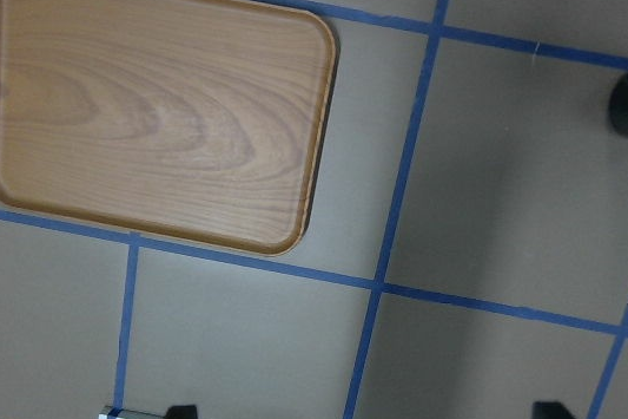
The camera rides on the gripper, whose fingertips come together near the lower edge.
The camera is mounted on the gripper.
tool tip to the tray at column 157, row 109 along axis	349 mm
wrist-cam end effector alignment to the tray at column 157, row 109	Left by 160 mm; up by 122 mm
